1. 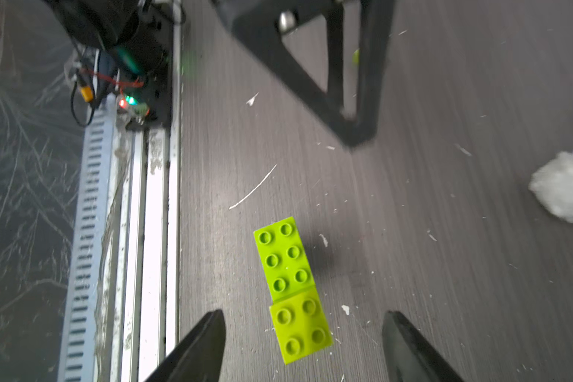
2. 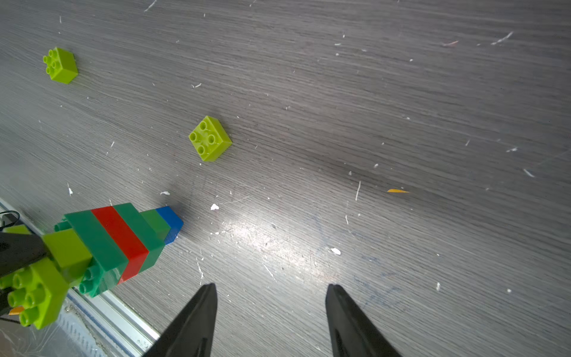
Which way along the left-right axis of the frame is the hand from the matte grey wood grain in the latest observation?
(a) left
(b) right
(b) right

